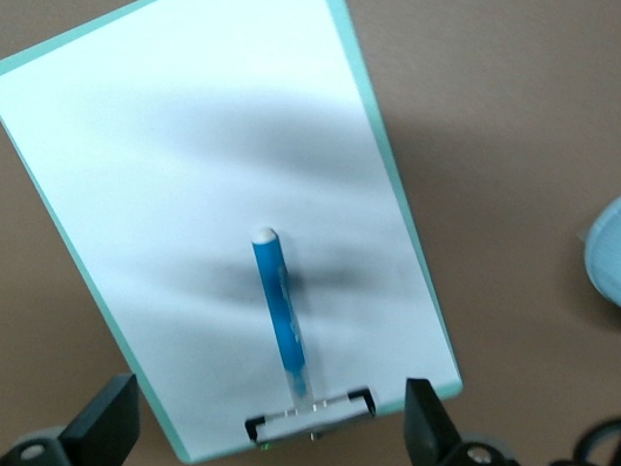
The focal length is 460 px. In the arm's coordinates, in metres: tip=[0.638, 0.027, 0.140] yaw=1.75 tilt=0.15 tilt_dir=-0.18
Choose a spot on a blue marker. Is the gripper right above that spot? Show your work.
Blue marker: pixel (268, 250)
Going straight down, the gripper lands at: (298, 260)
Offset right in the image ~ -0.018 m
Offset up in the image ~ 0.011 m
Image right, in the arm's axes = (cos(yaw), sin(yaw)) = (cos(1.75), sin(1.75)) = (-0.178, 0.984)
Image up, in the arm's axes = (-sin(yaw), cos(yaw)) = (-0.984, -0.178)
Move = offset right * image right + offset up * image up = -0.018 * (-0.178, 0.984) + 0.011 * (-0.984, -0.178) = (-0.008, -0.020) m
New position = tip + move = (0.638, 0.027) + (-0.008, -0.020) = (0.630, 0.007) m
Distance to move = sqrt((-0.008)**2 + (-0.020)**2) = 0.022 m
Lined up (within 0.02 m)? 0.022 >= 0.02, so no
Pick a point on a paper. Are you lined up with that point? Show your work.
Paper: pixel (204, 115)
Going straight down, the gripper lands at: (298, 260)
Offset right in the image ~ -0.055 m
Offset up in the image ~ 0.093 m
Image right, in the arm's axes = (cos(yaw), sin(yaw)) = (cos(1.75), sin(1.75)) = (-0.178, 0.984)
Image up, in the arm's axes = (-sin(yaw), cos(yaw)) = (-0.984, -0.178)
Move = offset right * image right + offset up * image up = -0.055 * (-0.178, 0.984) + 0.093 * (-0.984, -0.178) = (-0.082, -0.071) m
New position = tip + move = (0.638, 0.027) + (-0.082, -0.071) = (0.556, -0.044) m
Distance to move = sqrt((-0.082)**2 + (-0.071)**2) = 0.108 m
Lined up (within 0.02 m)? 0.108 >= 0.02, so no
